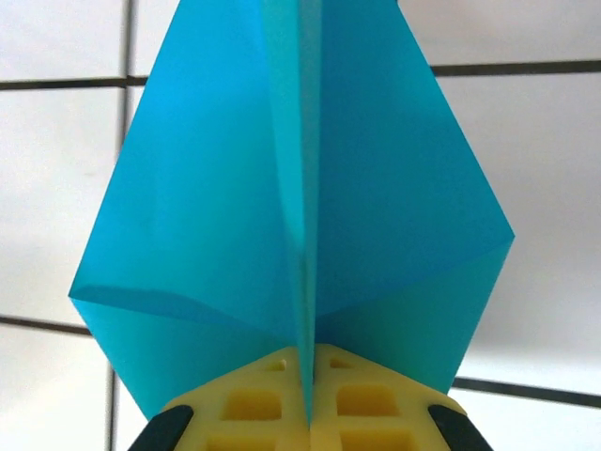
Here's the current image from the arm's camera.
Query: Camera distance of the spot at column 241, row 221? (in centimeters) Tell me briefly.
Result: The spot at column 241, row 221 appears at a camera distance of 8.2 cm.
Query: Camera distance of the paper plane at column 394, row 188? (in centimeters) Tell me briefly.
Result: The paper plane at column 394, row 188 appears at a camera distance of 8.1 cm.
Query: Camera distance of the spot at column 425, row 287? (in centimeters) Tell me briefly.
Result: The spot at column 425, row 287 appears at a camera distance of 7.9 cm.
Query: Camera distance of the spot at column 344, row 420? (in centimeters) Tell me briefly.
Result: The spot at column 344, row 420 appears at a camera distance of 5.9 cm.
Query: Camera distance of the spot at column 444, row 112? (in centimeters) Tell me briefly.
Result: The spot at column 444, row 112 appears at a camera distance of 8.5 cm.
